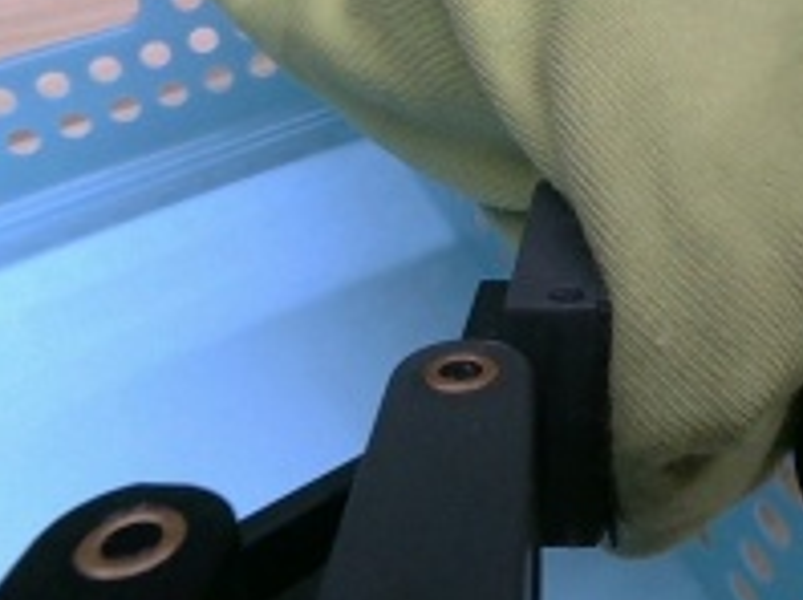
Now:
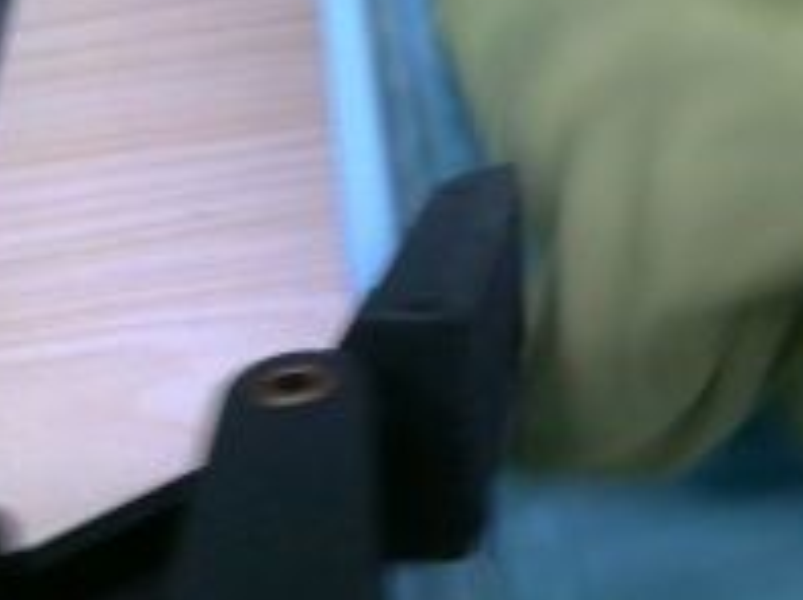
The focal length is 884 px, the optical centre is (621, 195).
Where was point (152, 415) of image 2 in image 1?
out of view
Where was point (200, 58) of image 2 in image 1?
out of view
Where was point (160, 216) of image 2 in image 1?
out of view
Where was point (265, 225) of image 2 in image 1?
out of view
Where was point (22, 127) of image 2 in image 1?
out of view
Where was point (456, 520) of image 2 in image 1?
on the gripper
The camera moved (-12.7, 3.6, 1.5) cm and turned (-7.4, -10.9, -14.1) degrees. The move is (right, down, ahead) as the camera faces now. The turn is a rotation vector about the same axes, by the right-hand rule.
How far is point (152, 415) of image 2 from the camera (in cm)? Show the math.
In image 1: out of view, so can't triangulate
Depth ≈ 17.7 cm
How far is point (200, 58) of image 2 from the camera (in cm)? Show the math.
In image 1: out of view, so can't triangulate
Depth ≈ 23.5 cm
